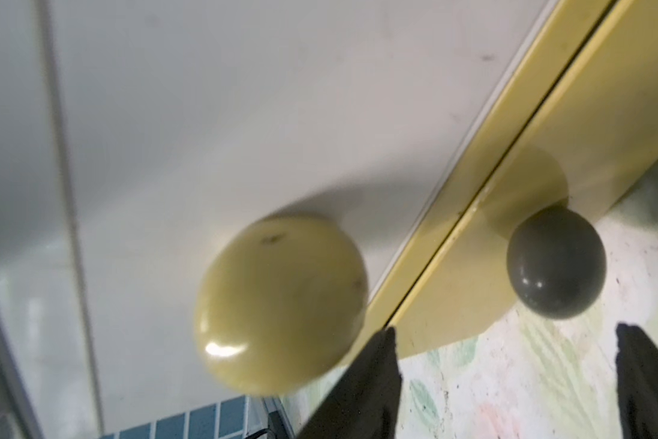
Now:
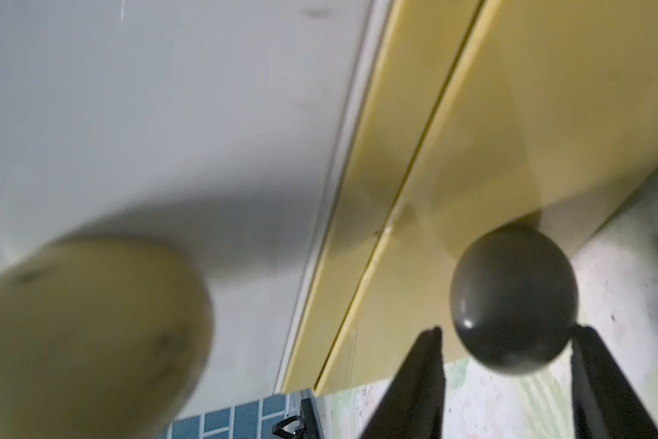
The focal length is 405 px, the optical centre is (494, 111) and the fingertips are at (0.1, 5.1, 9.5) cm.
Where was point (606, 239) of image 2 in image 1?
[611, 219]
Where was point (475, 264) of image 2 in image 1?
[530, 236]
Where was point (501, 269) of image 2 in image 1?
[551, 238]
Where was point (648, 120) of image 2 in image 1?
out of view
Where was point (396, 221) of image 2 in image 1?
[480, 203]
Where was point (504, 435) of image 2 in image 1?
[516, 395]
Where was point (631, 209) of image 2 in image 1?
[633, 194]
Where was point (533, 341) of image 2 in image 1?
[575, 291]
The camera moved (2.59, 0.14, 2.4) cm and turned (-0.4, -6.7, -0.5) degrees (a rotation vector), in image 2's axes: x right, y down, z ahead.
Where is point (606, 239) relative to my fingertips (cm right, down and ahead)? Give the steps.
Match in image 1: (611, 219)
Lens distortion: small
Without the rotation = (611, 219) rotated by (0.4, 6.7, 0.5) degrees = (663, 222)
Shift in x = 663 - 606 = 57 px
Pixels from centre = 663 - 494 = 169 px
Depth = (focal length × move right - pixels from centre × move ahead) / shift = (405 × 2.59 - 169 × 2.4) / 57 = (1048.95 - 405.6) / 57 = 643.35 / 57 = 11.3 cm
Right of the camera ≈ 3.1 cm
Down from the camera ≈ 3.3 cm
From the fingertips = (right, down, depth) - fingertips = (3.1, 3.3, 11.3) - (0.1, 5.1, 9.5) = (3.0, -1.8, 1.8) cm
Would the fingertips close on that exact spot? no
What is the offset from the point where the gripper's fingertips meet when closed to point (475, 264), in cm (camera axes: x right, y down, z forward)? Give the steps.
Match in image 1: (530, 236)
Lens distortion: small
Without the rotation = (530, 236) rotated by (0.4, 6.7, 0.5) degrees = (577, 236)
Shift in x = 577 - 475 = 102 px
Pixels from centre = 577 - 494 = 83 px
Depth = (focal length × move right - pixels from centre × move ahead) / shift = (405 × 2.59 - 83 × 2.4) / 102 = (1048.95 - 199.2) / 102 = 849.75 / 102 = 8.3 cm
Right of the camera ≈ -0.4 cm
Down from the camera ≈ 2.9 cm
From the fingertips = (right, down, depth) - fingertips = (-0.4, 2.9, 8.3) - (0.1, 5.1, 9.5) = (-0.5, -2.2, -1.2) cm
Would the fingertips close on that exact spot? no
